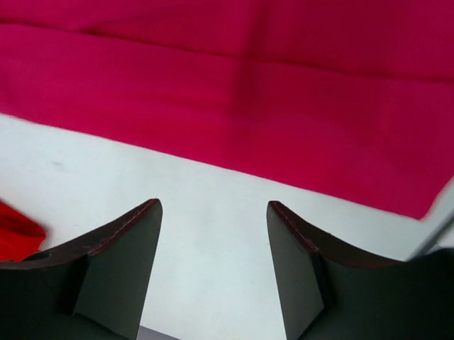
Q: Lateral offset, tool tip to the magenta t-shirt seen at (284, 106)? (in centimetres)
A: right 5.7 centimetres
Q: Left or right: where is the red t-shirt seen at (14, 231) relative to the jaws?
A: left
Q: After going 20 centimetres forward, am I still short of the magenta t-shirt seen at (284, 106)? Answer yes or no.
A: no
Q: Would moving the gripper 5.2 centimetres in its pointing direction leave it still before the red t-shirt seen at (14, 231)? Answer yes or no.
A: yes
